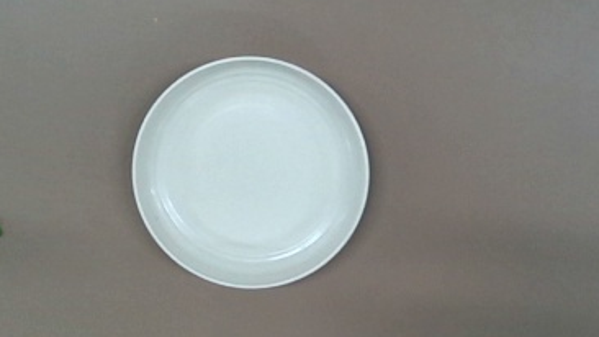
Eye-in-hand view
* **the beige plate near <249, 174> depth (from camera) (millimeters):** 554
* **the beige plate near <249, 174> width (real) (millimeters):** 202
